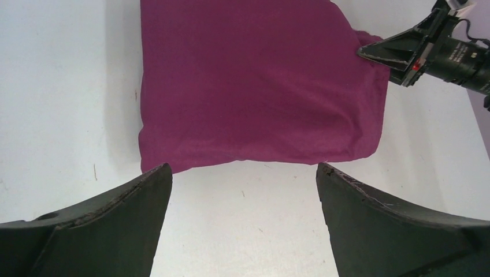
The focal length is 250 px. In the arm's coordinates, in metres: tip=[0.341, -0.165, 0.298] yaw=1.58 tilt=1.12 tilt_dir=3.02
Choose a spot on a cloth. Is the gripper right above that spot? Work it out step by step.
Cloth: pixel (262, 92)
Spot straight below the gripper: (201, 185)
Gap right in the image ≈ 0.089 m
Gap up in the image ≈ 0.150 m
Image right, in the arm's axes = (cos(yaw), sin(yaw)) = (cos(1.58), sin(1.58)) = (-0.009, 1.000)
Image up, in the arm's axes = (-sin(yaw), cos(yaw)) = (-1.000, -0.009)
Move = gap right × image right + gap up × image up = 0.089 × (-0.009, 1.000) + 0.150 × (-1.000, -0.009) = (-0.151, 0.088) m
New position = tip + move = (0.341, -0.165) + (-0.151, 0.088) = (0.190, -0.077) m
Length of the move = √((-0.151)² + 0.088²) = 0.175 m
Lined up (within 0.02 m)? 0.175 ≥ 0.02, so no
